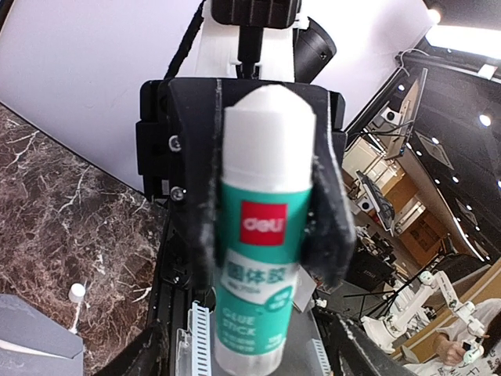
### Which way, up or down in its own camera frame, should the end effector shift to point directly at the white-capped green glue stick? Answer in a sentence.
Go up.

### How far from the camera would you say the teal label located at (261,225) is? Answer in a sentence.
I'd say 5.7cm.

